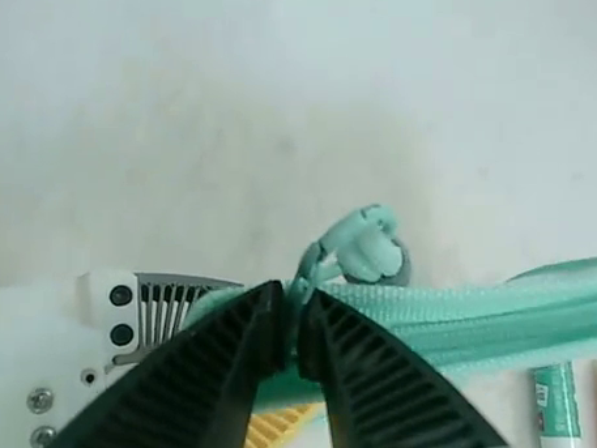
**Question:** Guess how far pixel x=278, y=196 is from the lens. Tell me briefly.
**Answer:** Estimated at 33.1 cm.

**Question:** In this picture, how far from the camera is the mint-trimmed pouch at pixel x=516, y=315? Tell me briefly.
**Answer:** It's about 16.5 cm away.

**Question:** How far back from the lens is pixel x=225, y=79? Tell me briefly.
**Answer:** Depth: 34.8 cm.

